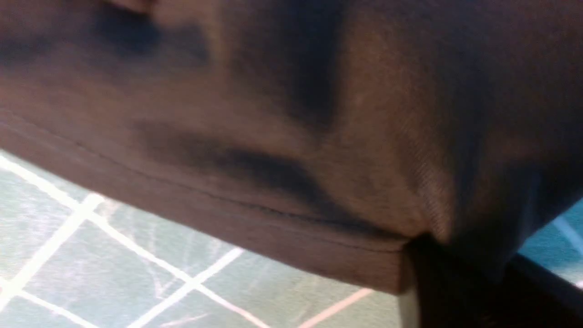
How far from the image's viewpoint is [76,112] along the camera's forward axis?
0.094 metres

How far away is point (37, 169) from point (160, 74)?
0.049 meters

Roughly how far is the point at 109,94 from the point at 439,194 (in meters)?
0.078

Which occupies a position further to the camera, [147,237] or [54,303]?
[54,303]

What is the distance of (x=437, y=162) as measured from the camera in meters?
0.091

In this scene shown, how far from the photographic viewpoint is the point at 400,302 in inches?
4.61

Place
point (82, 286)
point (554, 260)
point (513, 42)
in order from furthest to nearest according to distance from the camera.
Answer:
point (82, 286) → point (554, 260) → point (513, 42)

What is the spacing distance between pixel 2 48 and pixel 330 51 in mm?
69

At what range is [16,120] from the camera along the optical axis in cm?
9.8

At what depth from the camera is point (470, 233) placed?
0.322 ft

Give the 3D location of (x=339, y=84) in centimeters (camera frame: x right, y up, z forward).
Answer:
(1.0, 1.7, 8.5)

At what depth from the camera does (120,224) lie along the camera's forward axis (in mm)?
118

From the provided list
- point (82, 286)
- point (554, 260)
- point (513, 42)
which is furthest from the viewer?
point (82, 286)

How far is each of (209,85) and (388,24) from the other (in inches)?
1.51

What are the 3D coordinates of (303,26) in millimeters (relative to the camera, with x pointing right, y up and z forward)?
(2, 28, 80)

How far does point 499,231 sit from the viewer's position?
0.098 m

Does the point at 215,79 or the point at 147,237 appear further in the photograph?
the point at 147,237

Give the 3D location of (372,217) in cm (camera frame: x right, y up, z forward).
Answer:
(2.0, -1.2, 10.2)

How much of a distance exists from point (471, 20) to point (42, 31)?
0.085 metres

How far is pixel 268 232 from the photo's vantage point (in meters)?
0.109

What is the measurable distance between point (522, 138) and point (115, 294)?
127 mm

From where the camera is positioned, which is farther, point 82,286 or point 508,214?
point 82,286

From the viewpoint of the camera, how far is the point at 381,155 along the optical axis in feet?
0.305
